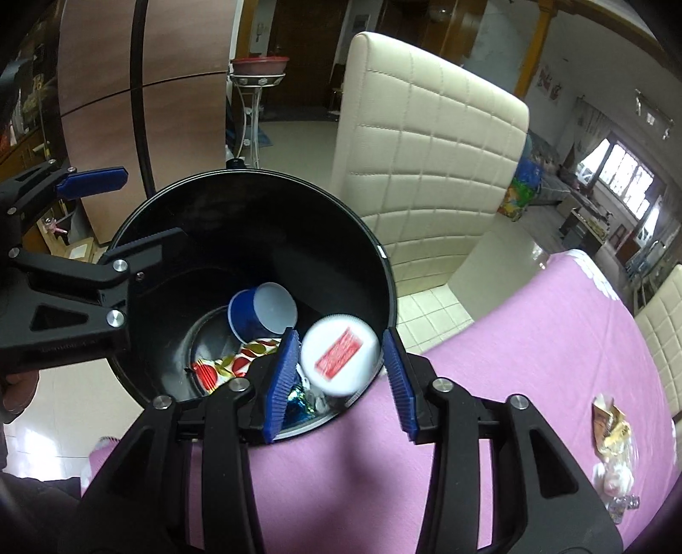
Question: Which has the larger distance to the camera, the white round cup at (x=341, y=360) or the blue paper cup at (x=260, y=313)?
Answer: blue paper cup

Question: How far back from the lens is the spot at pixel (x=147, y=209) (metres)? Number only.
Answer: 0.161

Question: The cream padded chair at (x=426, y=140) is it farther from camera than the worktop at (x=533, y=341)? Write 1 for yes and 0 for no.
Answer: 1

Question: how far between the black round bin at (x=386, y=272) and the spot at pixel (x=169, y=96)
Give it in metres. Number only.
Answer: 1.143

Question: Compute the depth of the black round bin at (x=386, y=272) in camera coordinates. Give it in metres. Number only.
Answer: 0.195

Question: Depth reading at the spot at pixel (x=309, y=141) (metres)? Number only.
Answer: 2.281

